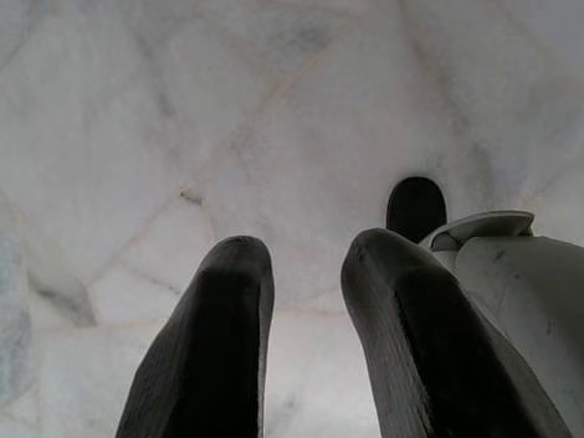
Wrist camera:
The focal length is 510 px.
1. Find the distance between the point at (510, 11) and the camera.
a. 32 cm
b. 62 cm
b
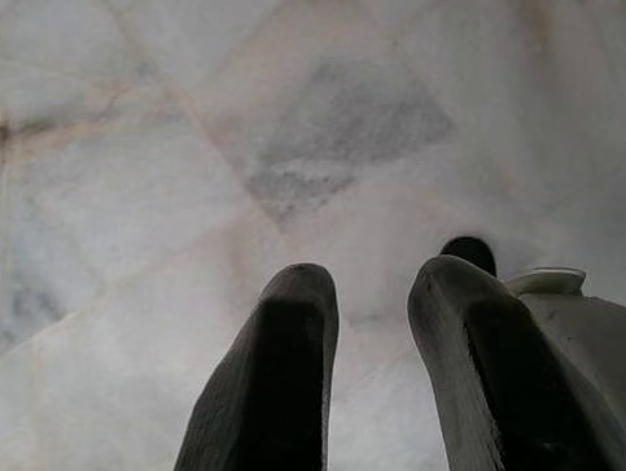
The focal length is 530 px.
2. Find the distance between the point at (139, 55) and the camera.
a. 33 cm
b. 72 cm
b
